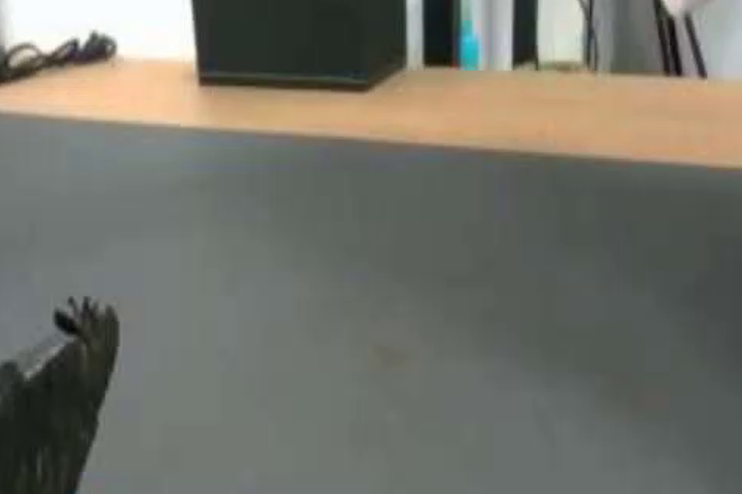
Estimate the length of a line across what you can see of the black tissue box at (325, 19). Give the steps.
Actual size ≈ 22.7 cm
Edges: (193, 23), (404, 18)
Apparent size = √((404 - 193)² + (23 - 18)²) = 211 px
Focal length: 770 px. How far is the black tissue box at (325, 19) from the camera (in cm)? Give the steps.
Depth = focal length · actual size / apparent size = 770 · 22.7 / 211 = 82.8 cm
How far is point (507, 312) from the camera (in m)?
0.393
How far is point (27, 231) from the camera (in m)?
0.523
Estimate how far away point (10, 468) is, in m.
0.092
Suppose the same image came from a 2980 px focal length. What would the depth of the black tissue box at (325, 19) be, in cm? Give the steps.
Depth = focal length · actual size / apparent size = 2980 · 22.7 / 211 = 320.6 cm
